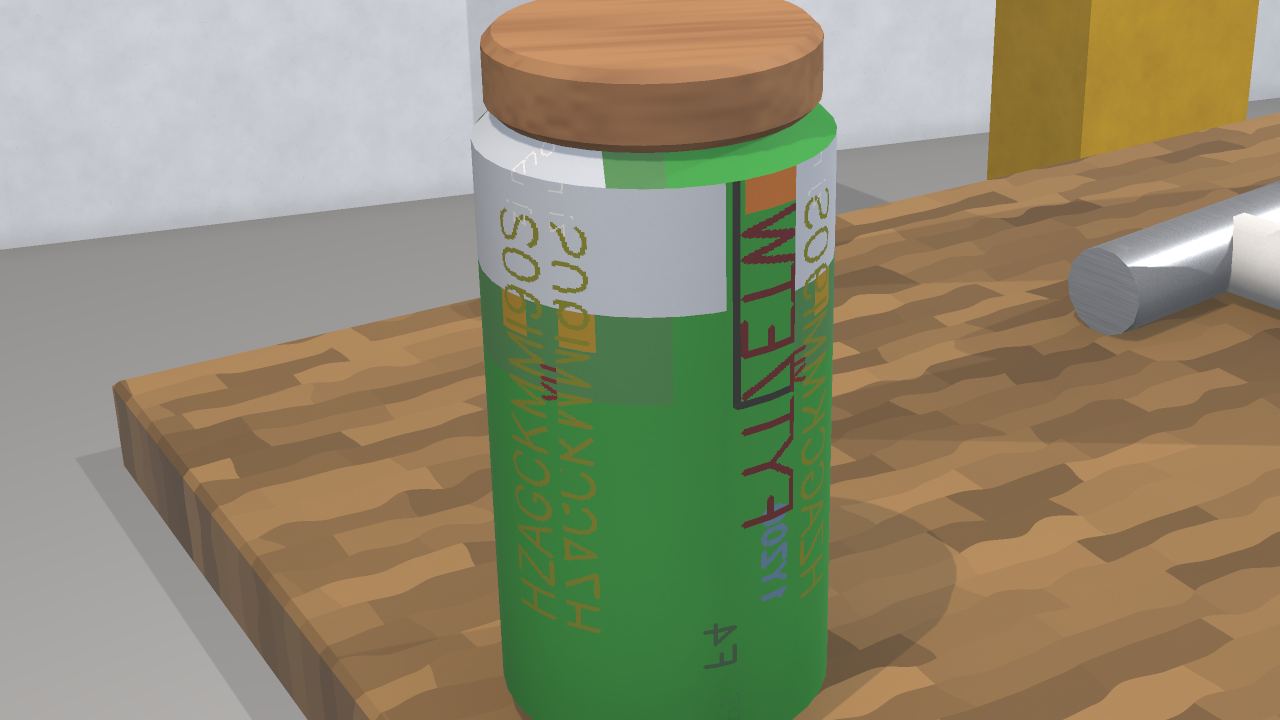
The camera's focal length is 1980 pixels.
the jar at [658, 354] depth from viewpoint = 36 cm
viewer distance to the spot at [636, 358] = 36 cm
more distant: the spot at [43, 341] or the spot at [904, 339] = the spot at [43, 341]
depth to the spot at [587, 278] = 35 cm
